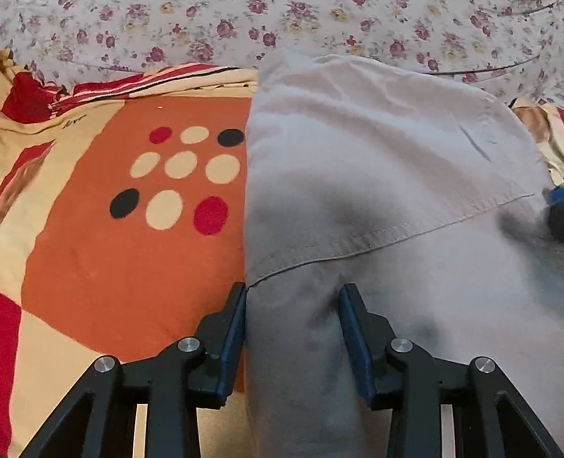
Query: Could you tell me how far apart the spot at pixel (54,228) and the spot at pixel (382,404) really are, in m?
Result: Approximately 0.272m.
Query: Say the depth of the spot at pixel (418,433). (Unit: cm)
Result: Approximately 4.4cm.
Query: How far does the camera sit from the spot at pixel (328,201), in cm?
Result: Approximately 14.1cm.
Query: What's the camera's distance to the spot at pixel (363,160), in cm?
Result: Approximately 15.3cm.
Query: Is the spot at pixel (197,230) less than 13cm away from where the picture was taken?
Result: No.
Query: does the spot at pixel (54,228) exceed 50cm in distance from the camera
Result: No.
